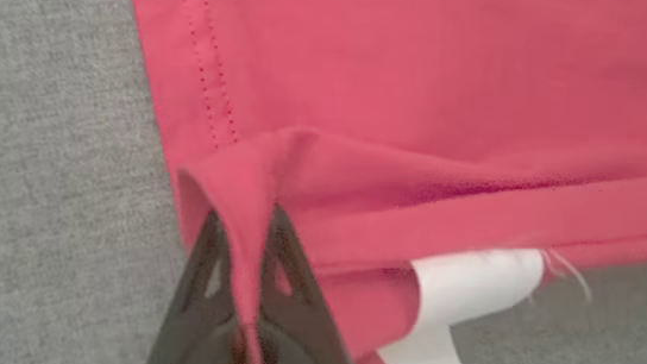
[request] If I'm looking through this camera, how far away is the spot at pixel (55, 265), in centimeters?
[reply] 12.3 centimeters
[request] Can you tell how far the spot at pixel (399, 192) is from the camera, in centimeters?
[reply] 13.3 centimeters
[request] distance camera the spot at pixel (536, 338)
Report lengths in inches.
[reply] 6.6 inches
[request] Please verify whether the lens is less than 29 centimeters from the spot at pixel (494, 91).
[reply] yes
